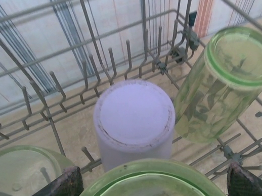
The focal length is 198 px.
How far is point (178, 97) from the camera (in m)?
0.239
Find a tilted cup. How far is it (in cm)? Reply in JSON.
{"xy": [226, 84], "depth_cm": 15.8}
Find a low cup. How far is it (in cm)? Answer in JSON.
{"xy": [19, 175], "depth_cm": 13.8}
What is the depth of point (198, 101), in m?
0.195
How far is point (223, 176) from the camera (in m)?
0.286
